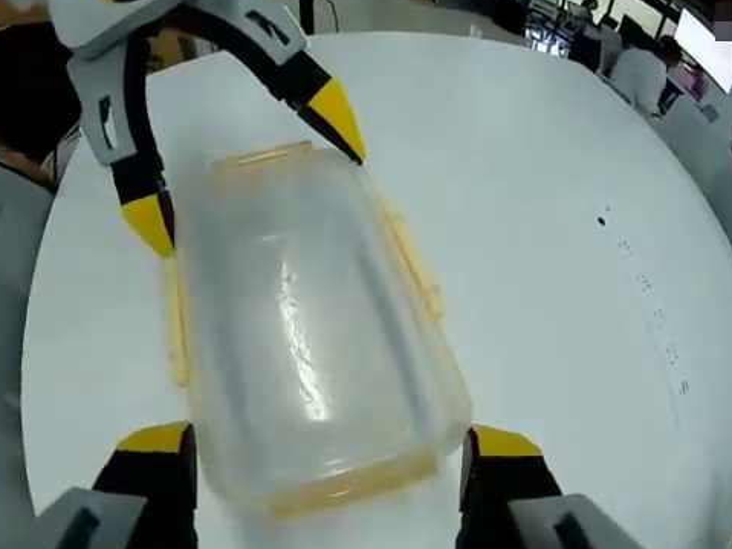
point [564, 144] z-depth: 0.345 m
farther target (point [505, 224], point [343, 129]): Point [505, 224]
farther one between point [555, 164] and point [395, 321]: Point [555, 164]
sensor-to-point [450, 467] distance: 0.163 m
point [353, 291] distance to camera: 0.175 m
point [564, 144] distance from point [555, 164]: 0.067 m
